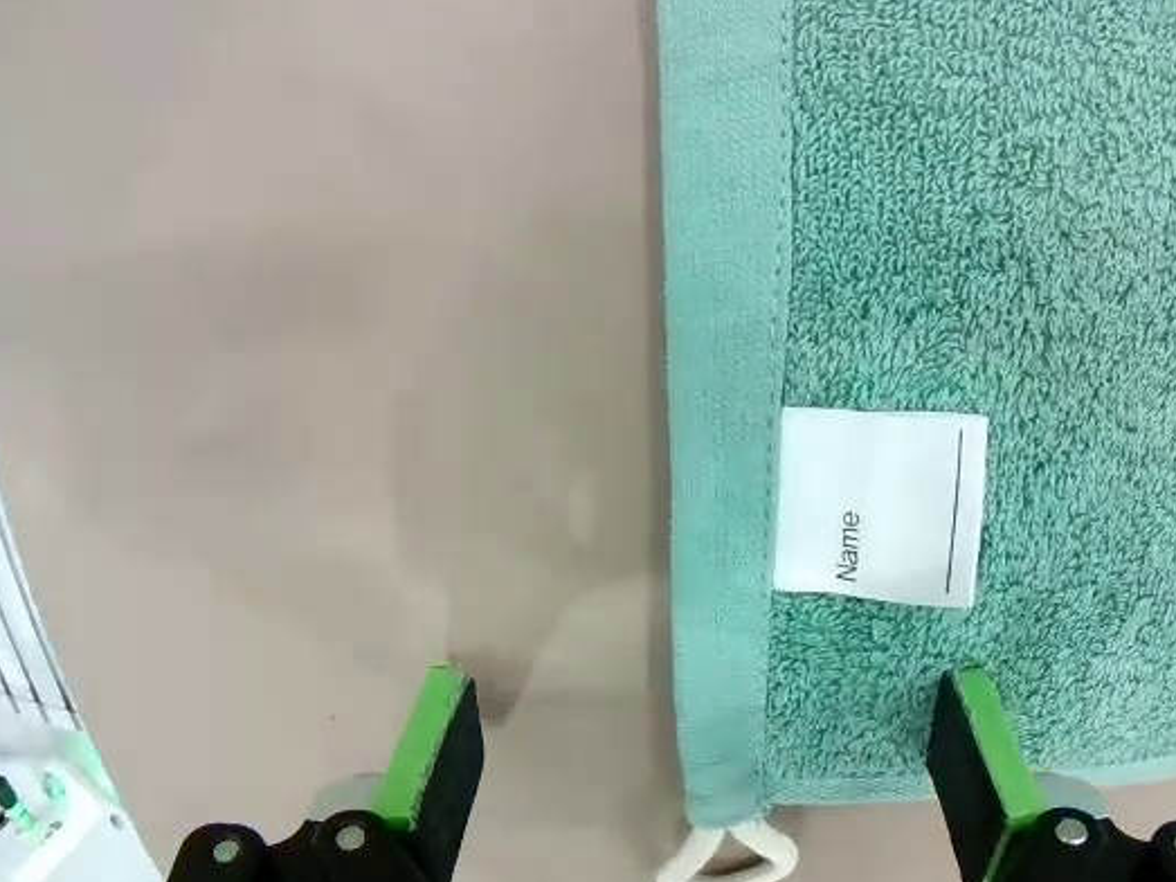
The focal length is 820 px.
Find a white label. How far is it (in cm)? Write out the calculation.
Pixel: (880, 489)
Edges: (779, 502), (982, 512)
Span in the image = √((982 - 779)² + (512 - 502)²) = 203 px
Actual span ≈ 3.3 cm
Depth = focal length · actual span / span in the image = 820 · 3.3 / 203 = 13.3 cm
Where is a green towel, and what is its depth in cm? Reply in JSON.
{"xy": [1048, 178], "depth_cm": 10.6}
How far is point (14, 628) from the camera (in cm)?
33.3
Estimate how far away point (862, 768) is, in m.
0.149
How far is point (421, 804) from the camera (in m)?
0.100
